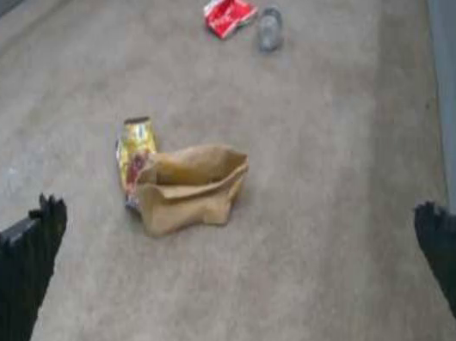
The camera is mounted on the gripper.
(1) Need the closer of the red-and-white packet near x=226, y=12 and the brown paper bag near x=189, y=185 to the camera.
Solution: The brown paper bag
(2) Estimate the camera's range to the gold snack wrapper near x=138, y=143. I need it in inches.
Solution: 30.8 in
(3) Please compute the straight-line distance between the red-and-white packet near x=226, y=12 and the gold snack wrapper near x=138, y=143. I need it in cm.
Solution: 51.0 cm
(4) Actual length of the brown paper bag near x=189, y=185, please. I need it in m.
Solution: 0.167 m
